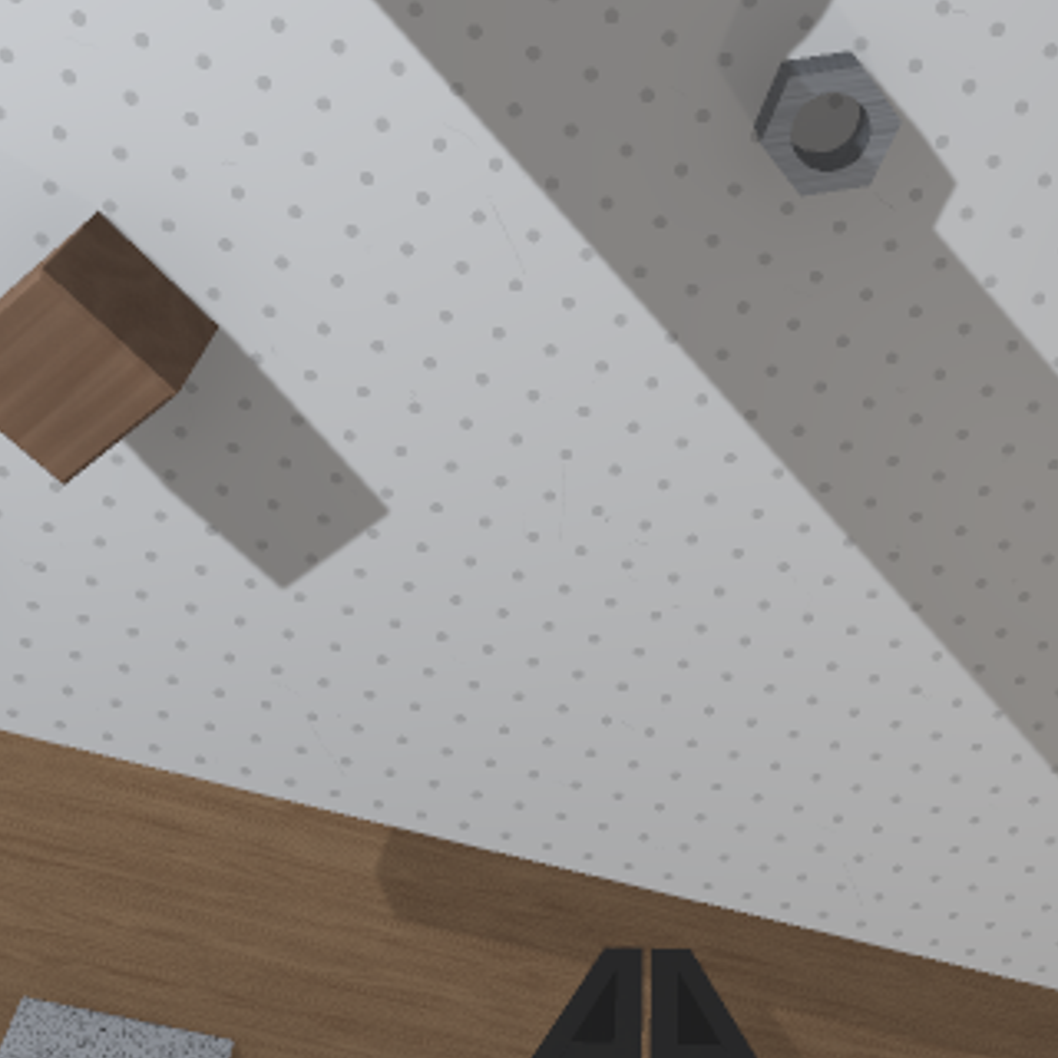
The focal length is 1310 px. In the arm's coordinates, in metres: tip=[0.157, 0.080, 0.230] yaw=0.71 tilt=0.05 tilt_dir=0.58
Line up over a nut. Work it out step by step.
Nut: pixel (844, 157)
Where the gripper would land: (615, 113)
Gap right in the picture ~ 0.062 m
Gap up in the picture ~ -0.008 m
Picture right, in the arm's axes = (cos(yaw), sin(yaw)) = (cos(0.71), sin(0.71)) = (0.758, 0.652)
Picture up, in the arm's axes = (-sin(yaw), cos(yaw)) = (-0.652, 0.758)
Move = gap right * picture right + gap up * picture up = 0.062 * (0.758, 0.652) + (-0.008) * (-0.652, 0.758) = (0.052, 0.034) m
New position = tip + move = (0.157, 0.080) + (0.052, 0.034) = (0.209, 0.114) m
Distance to move = sqrt(0.052**2 + 0.034**2) = 0.062 m
Lined up already (within 0.02 m)? 0.062 >= 0.02, so no
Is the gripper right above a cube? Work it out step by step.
Cube: pixel (77, 352)
Where the gripper would land: (615, 113)
Gap right in the picture ~ -0.138 m
Gap up in the picture ~ -0.049 m
Picture right, in the arm's axes = (cos(yaw), sin(yaw)) = (cos(0.71), sin(0.71)) = (0.758, 0.652)
Picture up, in the arm's axes = (-sin(yaw), cos(yaw)) = (-0.652, 0.758)
Move = gap right * picture right + gap up * picture up = -0.138 * (0.758, 0.652) + (-0.049) * (-0.652, 0.758) = (-0.073, -0.127) m
New position = tip + move = (0.157, 0.080) + (-0.073, -0.127) = (0.084, -0.047) m
Distance to move = sqrt((-0.073)**2 + (-0.127)**2) = 0.146 m
Lined up (within 0.02 m)? 0.146 >= 0.02, so no
